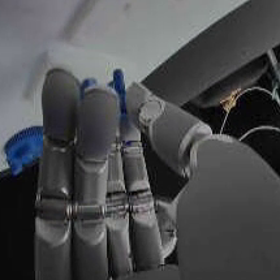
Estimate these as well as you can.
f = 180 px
[request] Report the depth value at pixel (170, 18). In inches, please. Leave out the unit.
[reply] 6.1
[request] Less than 8.4 inches between the lens and pixel (69, 63)?
[reply] Yep.
[request] Who's farther from the camera here, pixel (219, 47) or pixel (37, 134)?
[reply] pixel (219, 47)
[request] is pixel (171, 68) more distant from the lens than pixel (38, 149)
[reply] Yep.
